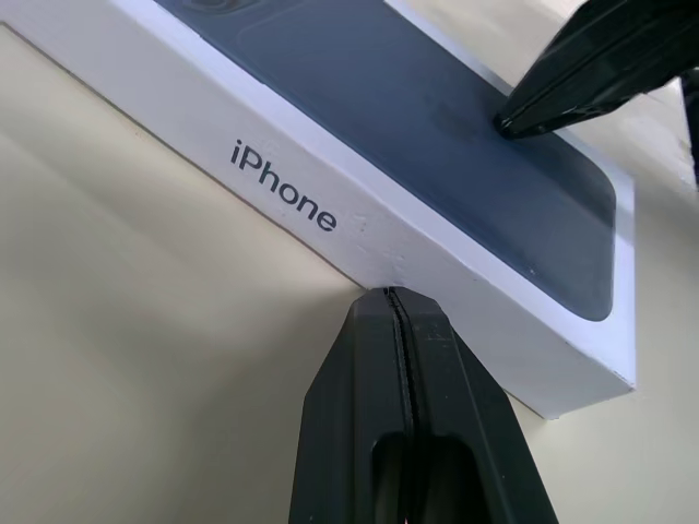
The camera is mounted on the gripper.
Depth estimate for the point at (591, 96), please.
11.6cm
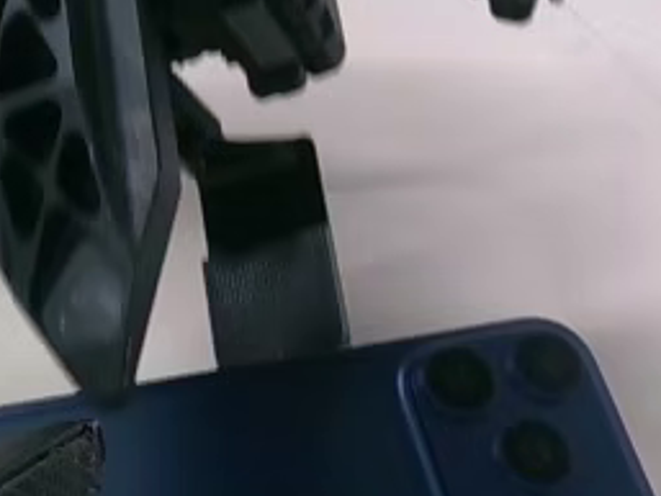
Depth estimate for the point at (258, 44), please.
18.9cm
